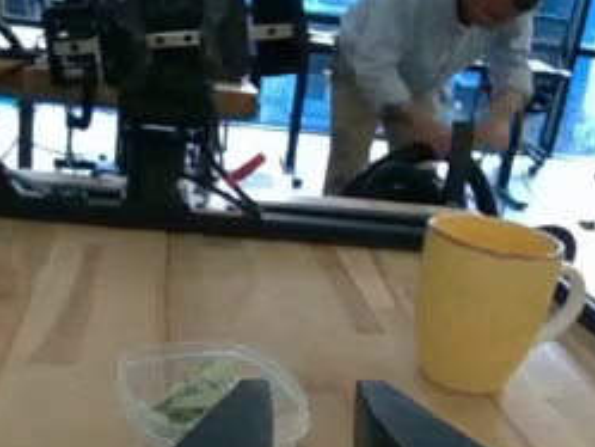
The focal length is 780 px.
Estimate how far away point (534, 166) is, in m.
4.67
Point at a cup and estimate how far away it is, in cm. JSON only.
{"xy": [491, 261], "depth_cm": 46.5}
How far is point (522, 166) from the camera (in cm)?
470.2
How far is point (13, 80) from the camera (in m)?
1.65
